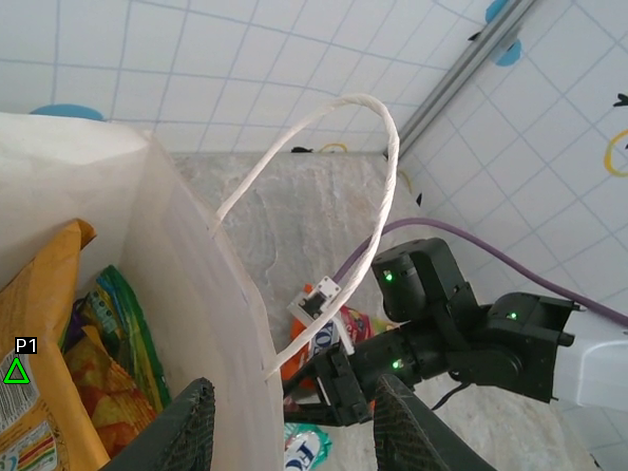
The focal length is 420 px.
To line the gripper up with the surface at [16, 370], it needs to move 138mm to the left.
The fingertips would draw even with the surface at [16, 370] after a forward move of 84mm.
